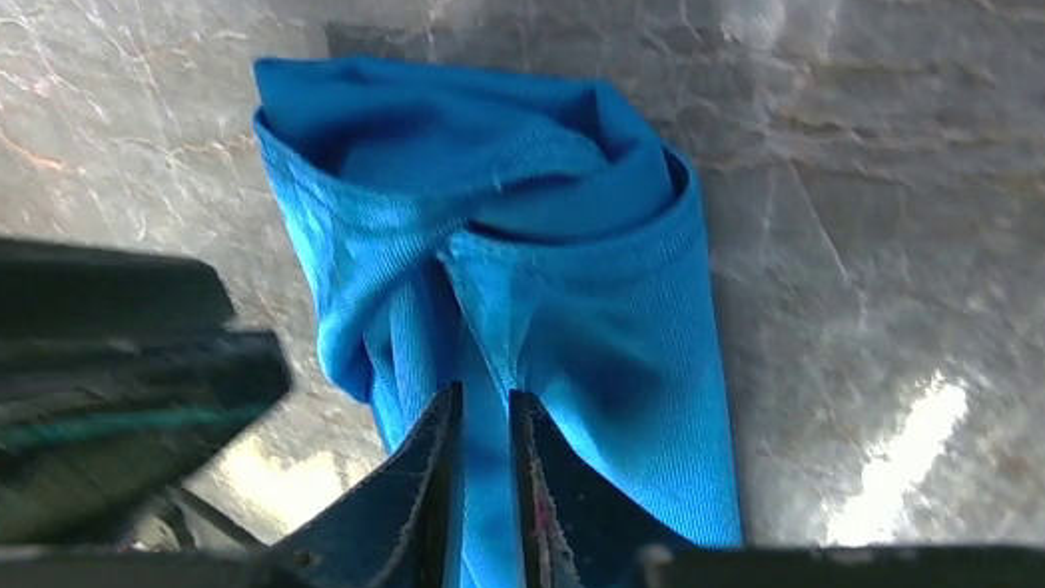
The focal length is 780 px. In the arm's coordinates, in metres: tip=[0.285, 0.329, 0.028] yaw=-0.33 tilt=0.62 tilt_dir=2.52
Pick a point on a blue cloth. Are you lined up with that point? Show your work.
Blue cloth: at (497, 228)
Spot straight below the gripper: (486, 407)
Offset right in the image ≈ 0.007 m
Offset up in the image ≈ 0.048 m
Image right, in the arm's axes = (cos(yaw), sin(yaw)) = (cos(-0.33), sin(-0.33)) = (0.946, -0.324)
Image up, in the arm's axes = (-sin(yaw), cos(yaw)) = (0.324, 0.946)
Move = offset right × image right + offset up × image up = 0.007 × (0.946, -0.324) + 0.048 × (0.324, 0.946) = (0.022, 0.043) m
New position = tip + move = (0.285, 0.329) + (0.022, 0.043) = (0.307, 0.372) m
Distance to move = √(0.022² + 0.043²) = 0.048 m
Lined up (within 0.02 m)? 0.048 ≥ 0.02, so no
